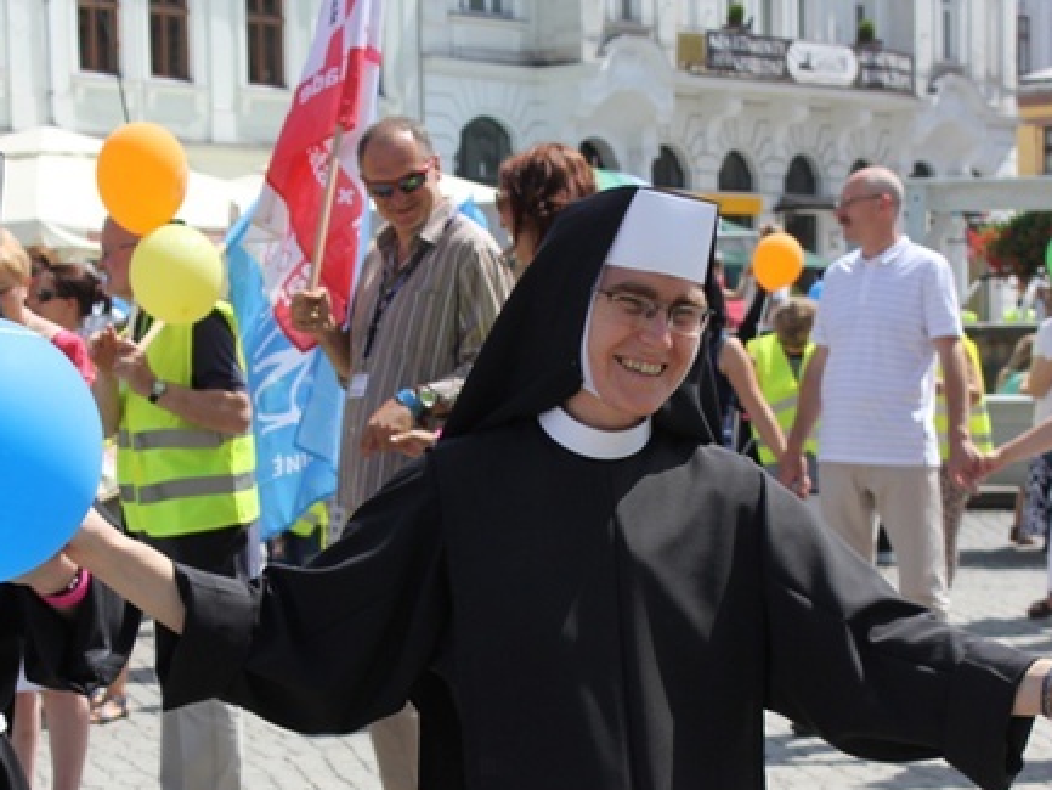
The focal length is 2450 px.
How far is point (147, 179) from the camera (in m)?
7.307
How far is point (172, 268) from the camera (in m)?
6.867
